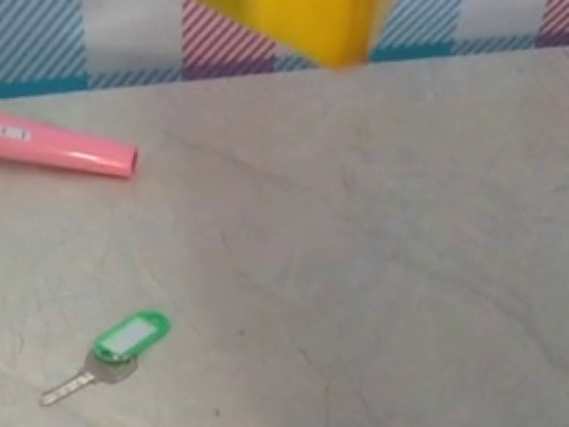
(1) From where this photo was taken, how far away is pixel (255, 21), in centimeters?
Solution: I'd estimate 11 centimeters.
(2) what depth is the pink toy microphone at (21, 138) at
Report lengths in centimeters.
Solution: 55 centimeters or so.
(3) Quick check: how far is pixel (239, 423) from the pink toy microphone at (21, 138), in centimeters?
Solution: That's roughly 28 centimeters.
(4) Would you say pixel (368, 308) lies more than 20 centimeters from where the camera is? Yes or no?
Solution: Yes
